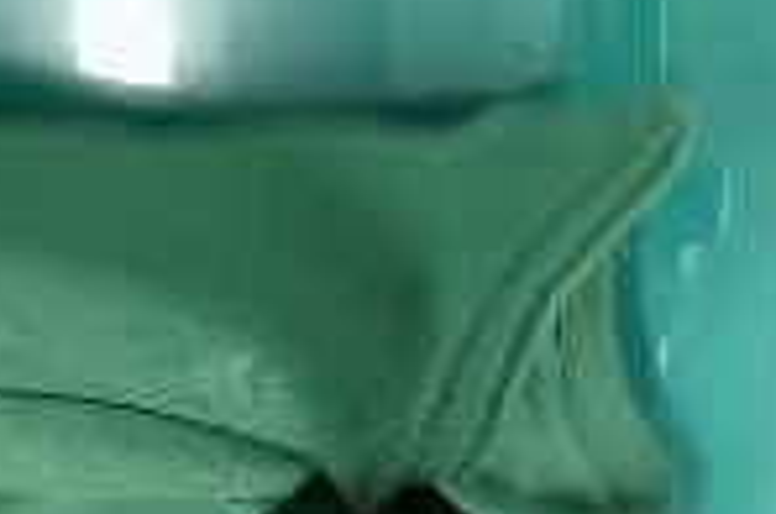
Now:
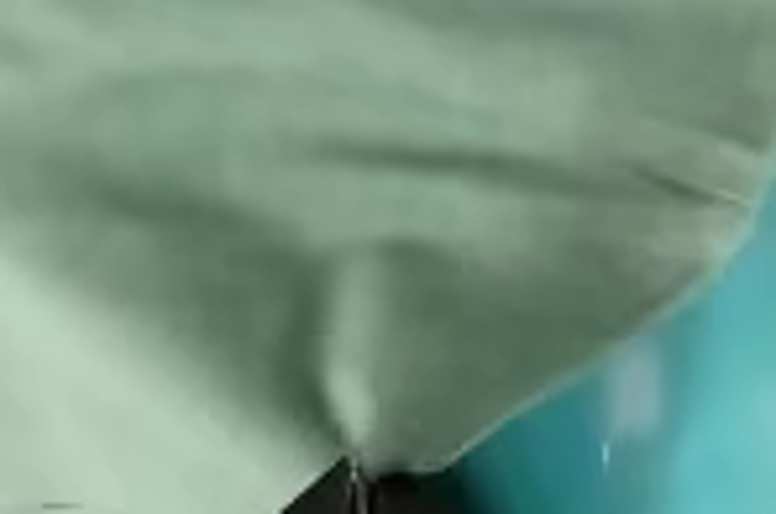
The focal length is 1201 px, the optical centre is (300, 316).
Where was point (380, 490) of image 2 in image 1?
on the gripper
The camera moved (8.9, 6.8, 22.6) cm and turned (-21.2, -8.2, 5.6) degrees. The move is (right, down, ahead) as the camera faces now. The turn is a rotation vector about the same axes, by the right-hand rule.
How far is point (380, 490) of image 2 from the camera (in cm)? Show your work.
Same point in image 1: it moves with the camera, so can't triangulate
Depth by eye ≈ 15.5 cm
